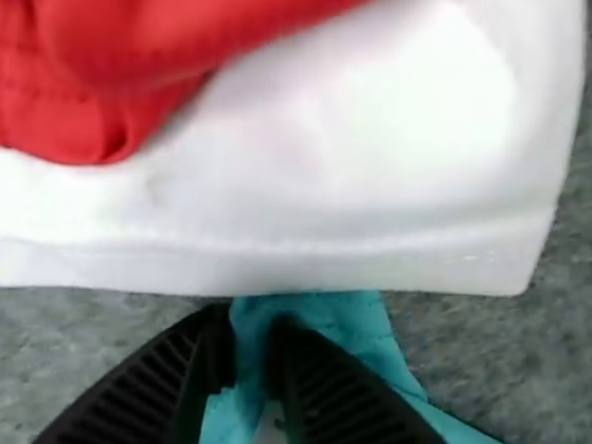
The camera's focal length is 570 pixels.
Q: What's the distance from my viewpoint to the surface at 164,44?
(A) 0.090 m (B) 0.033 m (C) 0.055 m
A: (A) 0.090 m
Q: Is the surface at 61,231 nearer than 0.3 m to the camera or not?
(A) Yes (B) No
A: (A) Yes
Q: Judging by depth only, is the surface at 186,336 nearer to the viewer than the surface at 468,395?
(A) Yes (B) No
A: (A) Yes
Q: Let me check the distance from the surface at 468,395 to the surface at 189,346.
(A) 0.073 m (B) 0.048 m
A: (A) 0.073 m
